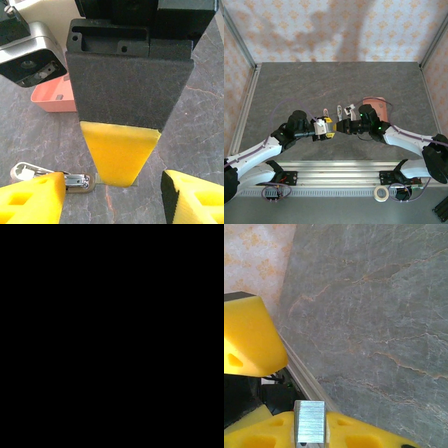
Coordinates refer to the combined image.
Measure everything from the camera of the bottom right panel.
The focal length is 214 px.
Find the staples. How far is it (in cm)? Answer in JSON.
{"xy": [310, 421], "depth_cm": 8.6}
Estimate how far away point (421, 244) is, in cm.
21.9
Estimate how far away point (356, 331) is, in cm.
29.6
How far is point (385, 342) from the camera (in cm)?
24.9
